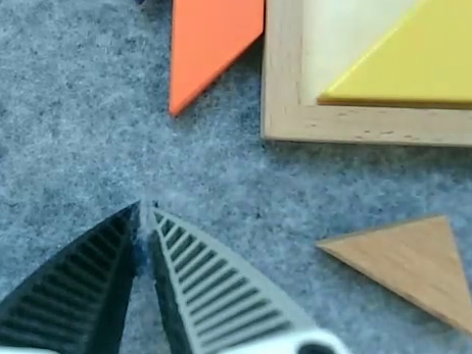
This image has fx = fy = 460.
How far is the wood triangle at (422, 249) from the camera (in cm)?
12.0
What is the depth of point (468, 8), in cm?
11.9
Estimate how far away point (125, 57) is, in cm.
13.4
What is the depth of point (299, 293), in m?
0.127
